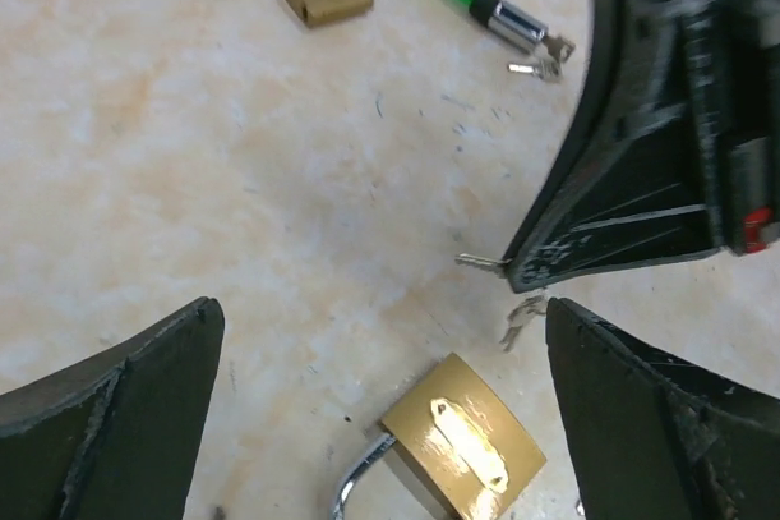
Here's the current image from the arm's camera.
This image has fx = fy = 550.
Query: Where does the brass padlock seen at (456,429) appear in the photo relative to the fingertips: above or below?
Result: In the photo, the brass padlock seen at (456,429) is below the fingertips.
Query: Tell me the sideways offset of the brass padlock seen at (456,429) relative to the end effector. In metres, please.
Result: To be in line with the brass padlock seen at (456,429), the fingertips should slide 0.032 metres right.
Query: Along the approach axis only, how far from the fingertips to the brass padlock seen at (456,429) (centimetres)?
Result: In the gripper's forward direction, the gap from the tips to the brass padlock seen at (456,429) measures 1.4 centimetres.
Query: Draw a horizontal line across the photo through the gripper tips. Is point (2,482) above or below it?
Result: In the photo, point (2,482) is below the gripper tips.
